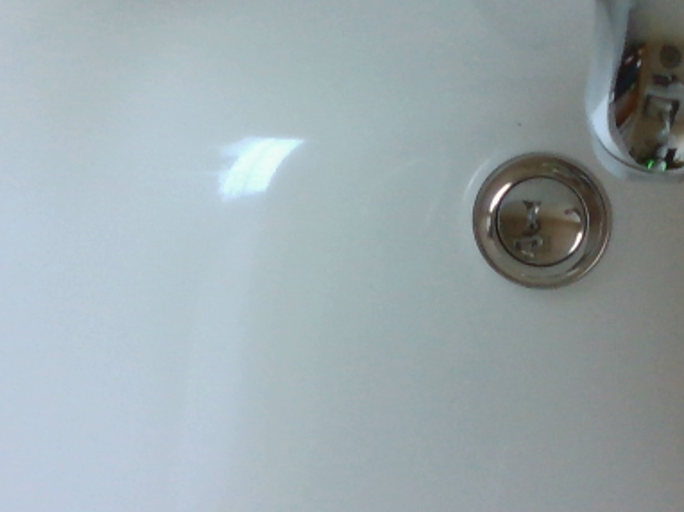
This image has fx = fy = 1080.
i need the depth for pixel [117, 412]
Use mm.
About 300mm from the camera.
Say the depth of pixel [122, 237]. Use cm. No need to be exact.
I'd say 31cm.
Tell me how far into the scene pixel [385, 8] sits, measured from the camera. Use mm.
The depth is 307mm.
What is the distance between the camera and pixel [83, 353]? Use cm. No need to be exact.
Depth: 30cm.
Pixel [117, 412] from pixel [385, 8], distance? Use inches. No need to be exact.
Approximately 5in.
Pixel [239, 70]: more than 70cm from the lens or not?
no
